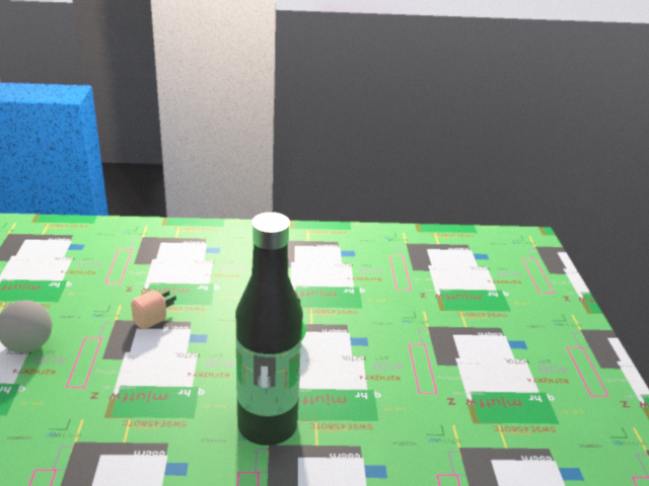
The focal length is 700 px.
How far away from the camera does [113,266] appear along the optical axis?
90.4 cm

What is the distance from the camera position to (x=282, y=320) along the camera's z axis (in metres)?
0.597

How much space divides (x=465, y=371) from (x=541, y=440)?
112mm

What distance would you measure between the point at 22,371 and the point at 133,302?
13.5 centimetres

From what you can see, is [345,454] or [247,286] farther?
[345,454]

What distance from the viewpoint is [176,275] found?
89.5 centimetres

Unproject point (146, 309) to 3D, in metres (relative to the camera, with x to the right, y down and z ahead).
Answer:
(-0.200, 0.075, 0.785)

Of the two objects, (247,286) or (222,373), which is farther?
(222,373)

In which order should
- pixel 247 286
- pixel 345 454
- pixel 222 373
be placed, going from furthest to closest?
1. pixel 222 373
2. pixel 345 454
3. pixel 247 286

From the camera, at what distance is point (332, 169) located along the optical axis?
9.329ft

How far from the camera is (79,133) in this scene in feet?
5.839

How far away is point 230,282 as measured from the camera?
0.889 meters

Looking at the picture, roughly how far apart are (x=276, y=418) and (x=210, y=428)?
0.075 metres

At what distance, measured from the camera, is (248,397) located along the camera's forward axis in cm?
64.3

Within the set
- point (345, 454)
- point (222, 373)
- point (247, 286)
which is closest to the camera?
point (247, 286)

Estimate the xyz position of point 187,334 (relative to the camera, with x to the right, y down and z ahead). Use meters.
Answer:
(-0.157, 0.105, 0.800)

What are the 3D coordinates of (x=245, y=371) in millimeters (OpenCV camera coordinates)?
(-70, 115, 628)

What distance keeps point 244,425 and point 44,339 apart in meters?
0.248

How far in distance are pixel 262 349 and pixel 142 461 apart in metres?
0.163

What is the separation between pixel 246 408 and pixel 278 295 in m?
0.130

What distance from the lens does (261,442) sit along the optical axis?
0.669 m

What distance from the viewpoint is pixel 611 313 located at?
6.991 ft
